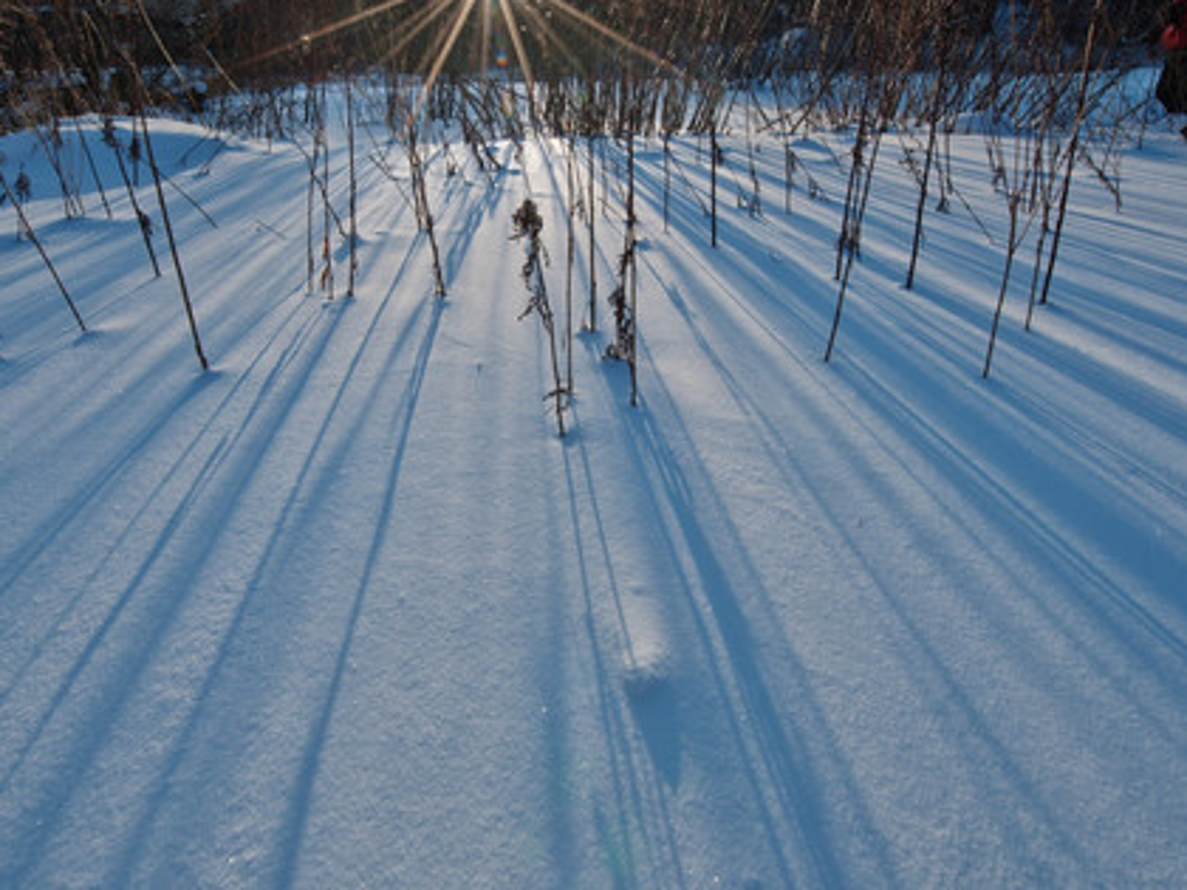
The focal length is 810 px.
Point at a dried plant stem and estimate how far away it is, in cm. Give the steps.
Position in the image: (173, 247)
Edge pixels: (139, 117), (204, 368)
Apparent span = sqrt((204 - 139)**2 + (368 - 117)**2) = 259 px
Real span ~ 70.2 cm
Distance from the camera = focal length * real span / apparent span = 810 * 70.2 / 259 = 219.5 cm
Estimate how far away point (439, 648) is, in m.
1.64
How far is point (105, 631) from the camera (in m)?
1.66
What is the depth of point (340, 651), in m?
1.64
